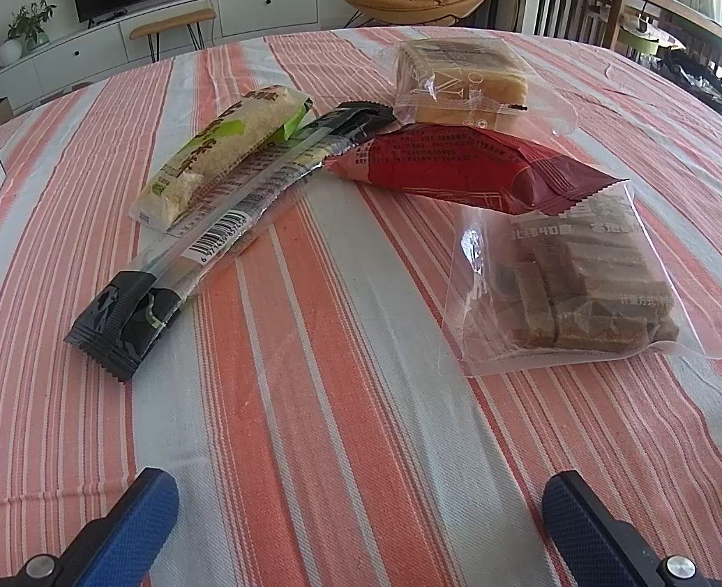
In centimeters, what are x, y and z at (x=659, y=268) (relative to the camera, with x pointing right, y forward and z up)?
(11.1, 13.3, 1.3)

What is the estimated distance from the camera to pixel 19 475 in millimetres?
101

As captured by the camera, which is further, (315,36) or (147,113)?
(315,36)

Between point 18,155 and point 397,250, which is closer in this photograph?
point 397,250

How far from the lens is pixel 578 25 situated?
61.70 inches

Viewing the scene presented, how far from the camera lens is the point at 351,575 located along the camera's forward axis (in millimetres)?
90

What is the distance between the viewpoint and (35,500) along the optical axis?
96mm

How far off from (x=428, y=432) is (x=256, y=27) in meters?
2.729

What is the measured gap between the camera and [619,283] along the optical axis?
131mm

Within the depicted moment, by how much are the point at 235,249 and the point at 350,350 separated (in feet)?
0.231

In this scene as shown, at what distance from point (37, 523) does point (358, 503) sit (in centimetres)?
10.3

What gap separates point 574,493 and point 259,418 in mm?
89

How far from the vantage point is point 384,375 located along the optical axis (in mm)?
131

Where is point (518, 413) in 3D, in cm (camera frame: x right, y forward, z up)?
(4.9, 12.2, -3.6)

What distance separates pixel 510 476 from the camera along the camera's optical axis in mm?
108

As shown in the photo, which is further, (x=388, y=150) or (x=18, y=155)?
(x=18, y=155)

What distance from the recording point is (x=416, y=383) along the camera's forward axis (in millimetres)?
130

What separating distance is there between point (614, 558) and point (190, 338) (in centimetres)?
14.0

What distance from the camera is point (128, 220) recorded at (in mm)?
192

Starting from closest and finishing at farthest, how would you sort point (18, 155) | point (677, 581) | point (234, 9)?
point (677, 581), point (18, 155), point (234, 9)

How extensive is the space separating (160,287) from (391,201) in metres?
0.108

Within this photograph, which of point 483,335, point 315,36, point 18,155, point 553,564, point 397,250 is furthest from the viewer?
point 315,36

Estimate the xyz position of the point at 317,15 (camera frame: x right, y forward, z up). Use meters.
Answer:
(-0.262, 2.252, 1.739)
